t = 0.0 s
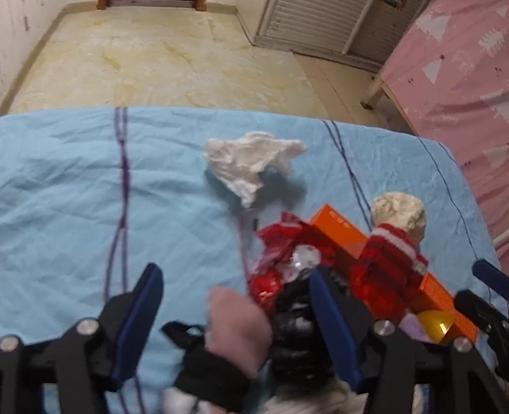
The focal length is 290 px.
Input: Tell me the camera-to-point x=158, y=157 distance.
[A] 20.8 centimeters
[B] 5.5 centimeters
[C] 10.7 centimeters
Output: A
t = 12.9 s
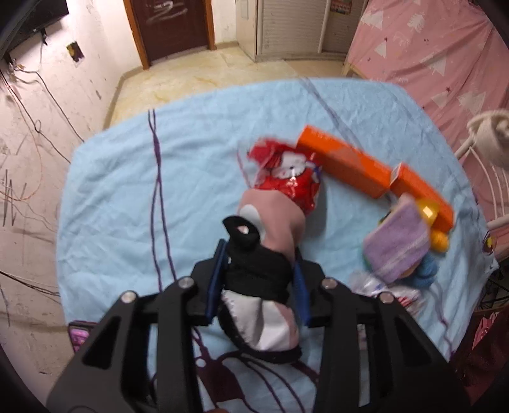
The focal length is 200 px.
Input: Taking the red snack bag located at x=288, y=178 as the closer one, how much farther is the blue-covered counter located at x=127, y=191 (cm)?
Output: 2.5 centimeters
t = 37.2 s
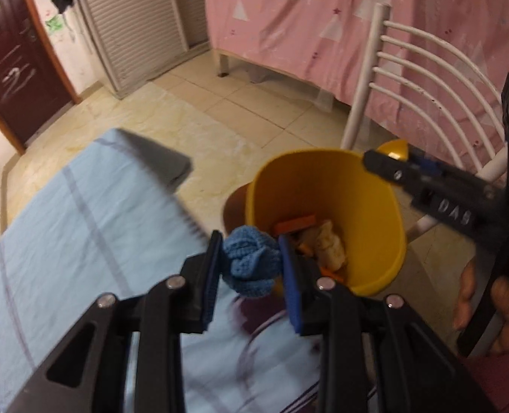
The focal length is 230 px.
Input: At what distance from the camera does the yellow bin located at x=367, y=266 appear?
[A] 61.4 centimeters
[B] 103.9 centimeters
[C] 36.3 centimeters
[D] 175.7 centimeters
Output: C
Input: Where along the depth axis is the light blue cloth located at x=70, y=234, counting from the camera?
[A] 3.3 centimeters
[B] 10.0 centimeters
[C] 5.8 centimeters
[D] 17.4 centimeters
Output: D
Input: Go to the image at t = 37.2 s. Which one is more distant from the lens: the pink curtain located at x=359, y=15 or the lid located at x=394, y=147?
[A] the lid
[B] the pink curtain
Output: B
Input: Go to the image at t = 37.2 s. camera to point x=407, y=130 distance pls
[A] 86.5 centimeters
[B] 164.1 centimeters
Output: A
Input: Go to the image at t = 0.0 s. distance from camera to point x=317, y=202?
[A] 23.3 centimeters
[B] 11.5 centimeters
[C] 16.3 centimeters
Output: A
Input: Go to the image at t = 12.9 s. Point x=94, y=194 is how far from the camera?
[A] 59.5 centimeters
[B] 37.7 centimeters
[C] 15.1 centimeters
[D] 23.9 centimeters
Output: C
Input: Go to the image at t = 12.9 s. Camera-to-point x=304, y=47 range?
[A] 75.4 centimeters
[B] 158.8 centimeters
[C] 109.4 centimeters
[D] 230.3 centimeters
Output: B
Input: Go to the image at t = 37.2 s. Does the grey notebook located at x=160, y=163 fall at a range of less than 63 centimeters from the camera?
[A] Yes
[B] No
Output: A
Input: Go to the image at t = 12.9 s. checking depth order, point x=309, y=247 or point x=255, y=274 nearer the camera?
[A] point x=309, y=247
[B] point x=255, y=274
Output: B
